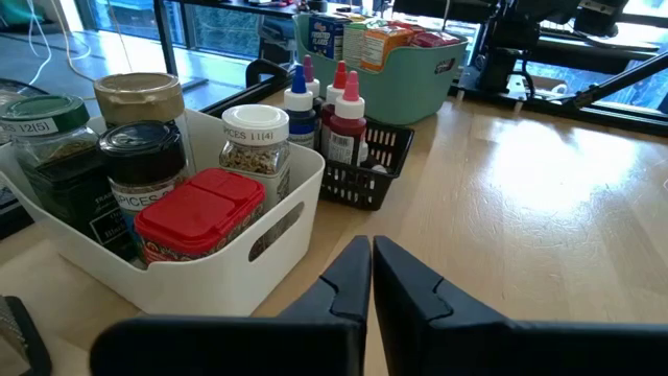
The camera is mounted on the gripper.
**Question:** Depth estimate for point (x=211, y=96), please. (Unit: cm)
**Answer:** 269.5 centimetres

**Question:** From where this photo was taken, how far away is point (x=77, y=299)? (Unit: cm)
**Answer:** 22.8 centimetres

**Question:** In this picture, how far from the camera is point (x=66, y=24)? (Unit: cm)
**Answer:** 344.2 centimetres

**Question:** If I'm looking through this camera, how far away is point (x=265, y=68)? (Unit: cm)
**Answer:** 63.7 centimetres

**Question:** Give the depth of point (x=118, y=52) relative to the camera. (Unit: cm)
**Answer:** 323.0 centimetres

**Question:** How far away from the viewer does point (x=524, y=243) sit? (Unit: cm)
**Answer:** 30.9 centimetres

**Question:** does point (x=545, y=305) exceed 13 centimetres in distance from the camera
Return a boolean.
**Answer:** True

